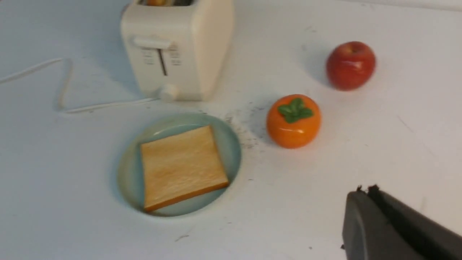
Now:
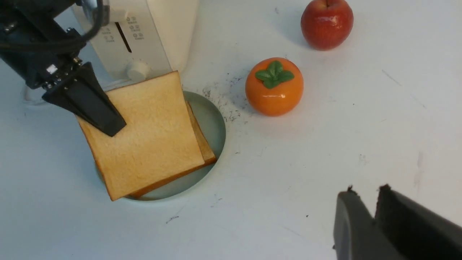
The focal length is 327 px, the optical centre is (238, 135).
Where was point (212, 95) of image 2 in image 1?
[233, 121]
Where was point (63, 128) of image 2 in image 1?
[93, 136]
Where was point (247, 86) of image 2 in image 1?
[268, 118]
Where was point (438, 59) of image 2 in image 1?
[455, 112]
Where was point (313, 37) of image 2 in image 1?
[336, 78]
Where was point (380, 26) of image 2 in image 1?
[401, 74]
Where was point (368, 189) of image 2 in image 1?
hidden
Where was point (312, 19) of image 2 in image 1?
[337, 62]
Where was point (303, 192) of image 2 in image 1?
[310, 226]
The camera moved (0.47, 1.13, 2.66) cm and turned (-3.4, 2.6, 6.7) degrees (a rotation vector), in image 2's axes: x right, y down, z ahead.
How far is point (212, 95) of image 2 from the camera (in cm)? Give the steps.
Same point in image 1: (233, 121)
Lens distortion: small
Corrected for the turn = (233, 121) rotated by (3.4, -2.6, -6.7) degrees = (215, 103)
Disparity in y = 103 - 95 = 8 px, too small to triangulate
Estimated depth ≈ 52.2 cm
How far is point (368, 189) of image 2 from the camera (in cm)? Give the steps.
Same point in image 1: hidden, so can't triangulate
Estimated depth ≈ 39.5 cm
